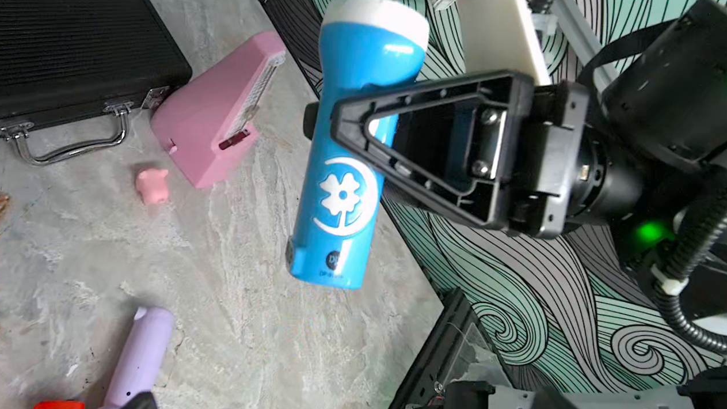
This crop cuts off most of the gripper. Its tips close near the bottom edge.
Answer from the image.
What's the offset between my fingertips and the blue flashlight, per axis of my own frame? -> Approximately 12 mm right, 67 mm up and 107 mm forward.
